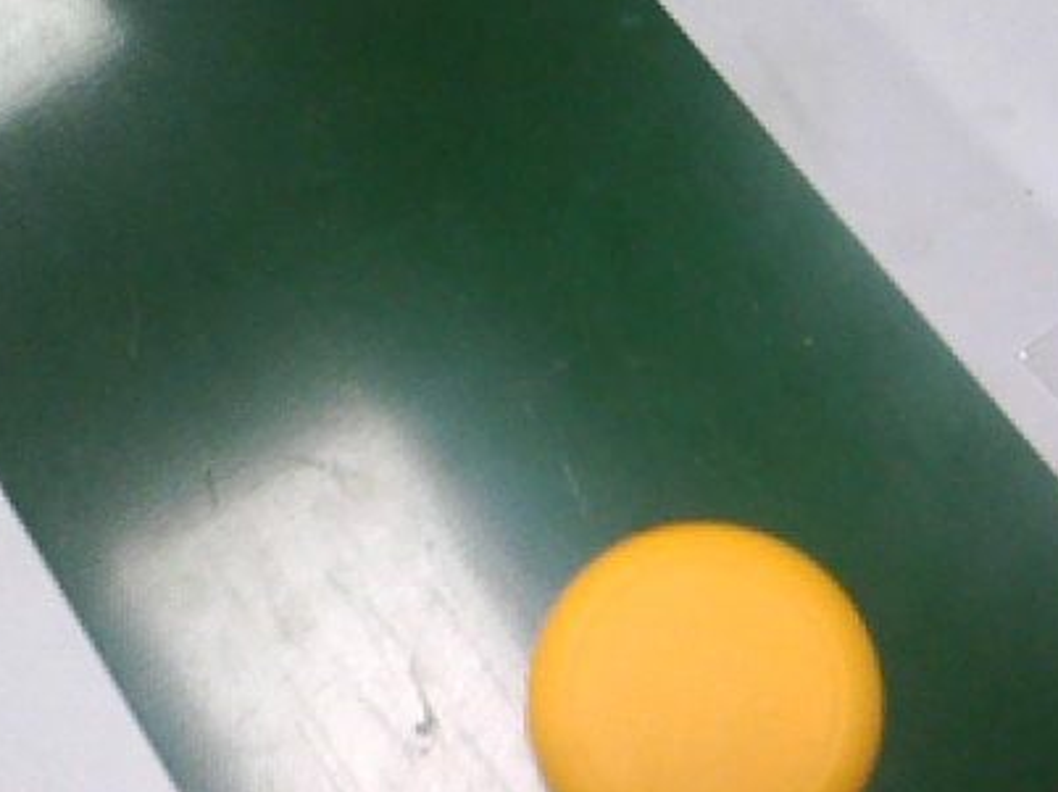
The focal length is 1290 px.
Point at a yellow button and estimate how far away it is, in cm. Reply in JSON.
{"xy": [704, 717], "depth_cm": 13.3}
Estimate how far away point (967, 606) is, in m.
0.211
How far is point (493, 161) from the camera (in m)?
0.236
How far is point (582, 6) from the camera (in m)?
0.245
